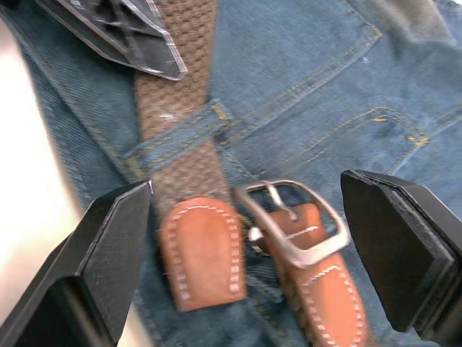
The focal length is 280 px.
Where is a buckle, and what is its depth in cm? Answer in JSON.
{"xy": [302, 258], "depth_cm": 11.2}
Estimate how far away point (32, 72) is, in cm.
12.6
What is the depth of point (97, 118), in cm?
12.4
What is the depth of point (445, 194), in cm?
18.0
